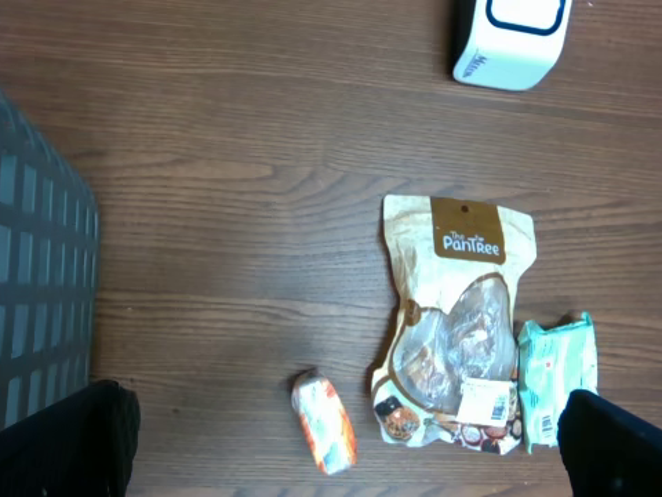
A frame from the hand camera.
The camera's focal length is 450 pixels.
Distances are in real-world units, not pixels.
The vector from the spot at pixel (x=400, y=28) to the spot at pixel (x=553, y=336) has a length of 0.333 metres.
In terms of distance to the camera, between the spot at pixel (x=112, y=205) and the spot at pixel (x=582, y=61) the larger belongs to the spot at pixel (x=582, y=61).
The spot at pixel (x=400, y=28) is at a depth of 0.449 metres.
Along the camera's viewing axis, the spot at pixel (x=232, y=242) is 0.407 metres out.
